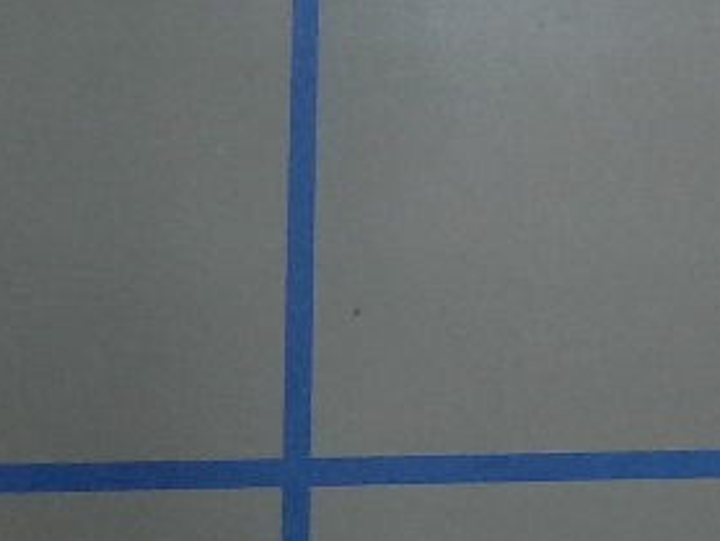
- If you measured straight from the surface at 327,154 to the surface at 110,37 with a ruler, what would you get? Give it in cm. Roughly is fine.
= 9
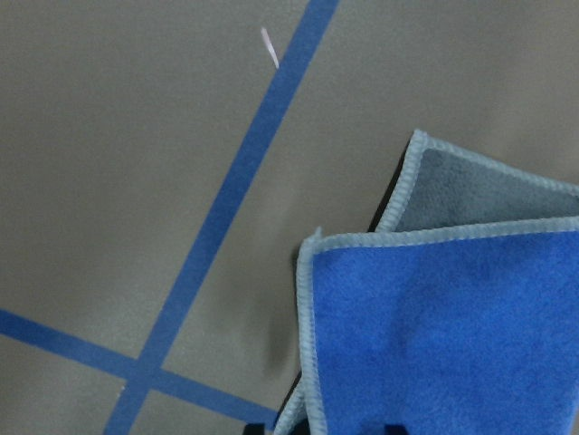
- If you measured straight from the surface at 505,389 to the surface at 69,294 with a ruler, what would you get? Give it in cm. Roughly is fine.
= 19
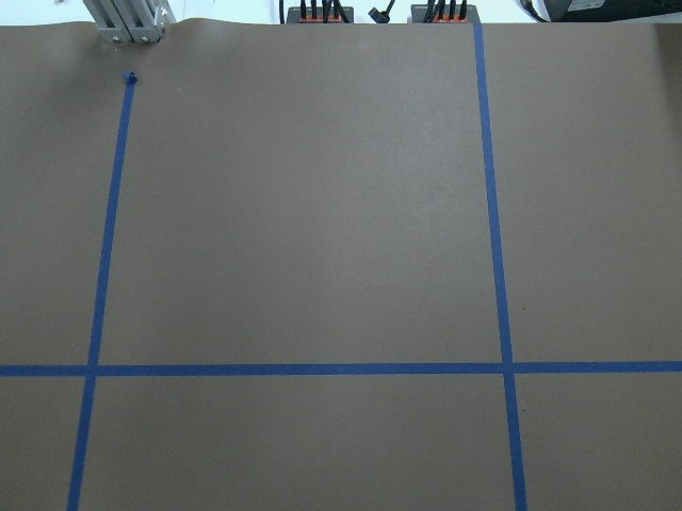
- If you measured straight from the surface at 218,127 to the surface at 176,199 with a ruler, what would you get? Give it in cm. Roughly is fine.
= 10
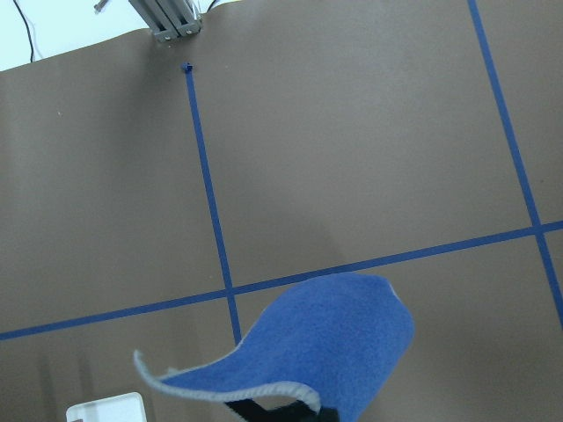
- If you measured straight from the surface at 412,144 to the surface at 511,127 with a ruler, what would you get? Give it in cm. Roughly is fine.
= 12
